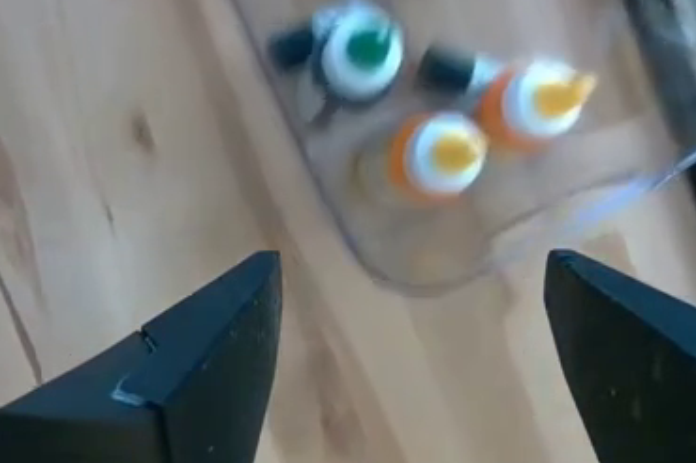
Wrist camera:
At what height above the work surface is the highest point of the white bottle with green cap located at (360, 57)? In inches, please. 4.2 inches
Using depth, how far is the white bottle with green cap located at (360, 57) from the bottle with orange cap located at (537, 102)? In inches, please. 2.7 inches
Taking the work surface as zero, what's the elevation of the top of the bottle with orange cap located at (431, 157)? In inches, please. 4.3 inches
